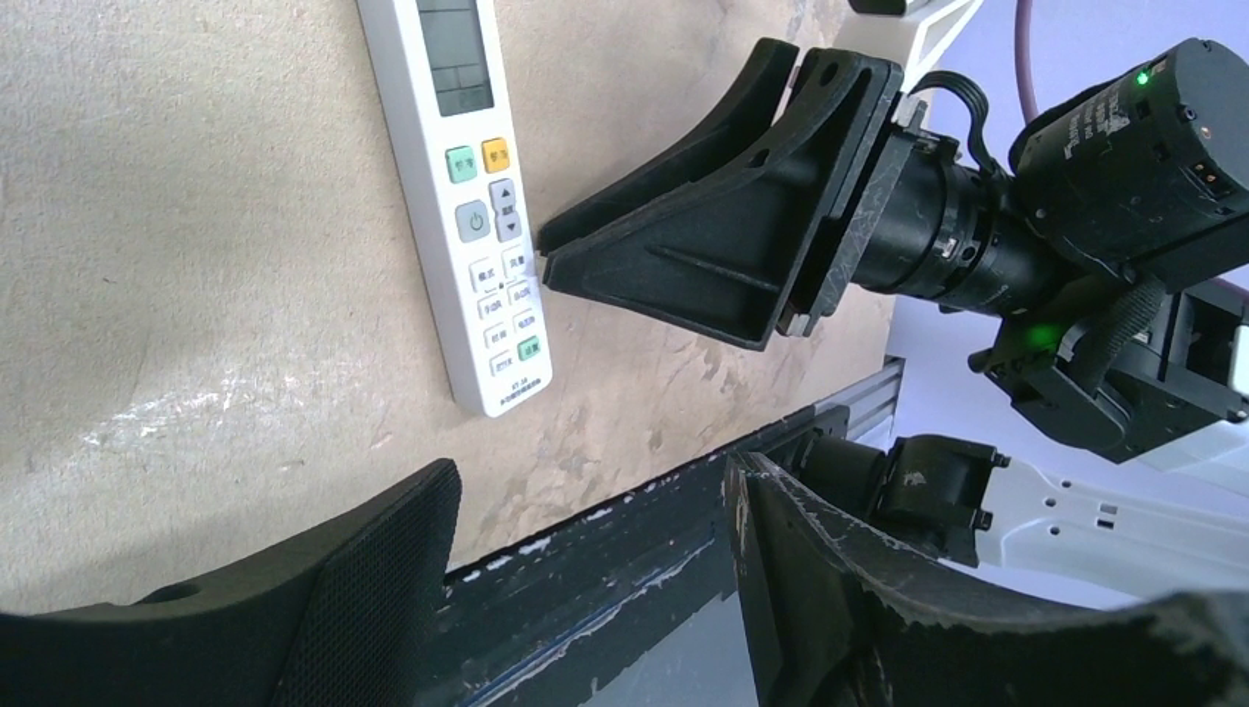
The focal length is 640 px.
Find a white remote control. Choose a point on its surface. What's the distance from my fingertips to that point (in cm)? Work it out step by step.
Where the fingertips would meet: at (599, 463), depth ≈ 14.8 cm
White remote control: at (435, 52), depth ≈ 18.0 cm
Ahead = object depth - fingertip depth = 18.0 - 14.8 = 3.2 cm
Right of the fingertips ≈ -4.9 cm
Down from the fingertips ≈ -11.2 cm
Distance = √(ahead² + right² + down²) = √(3.2² + (-4.9)² + (-11.2)²) = 12.6 cm
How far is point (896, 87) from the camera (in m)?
0.195
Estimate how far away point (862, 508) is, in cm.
47.1
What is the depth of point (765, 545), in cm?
12.6
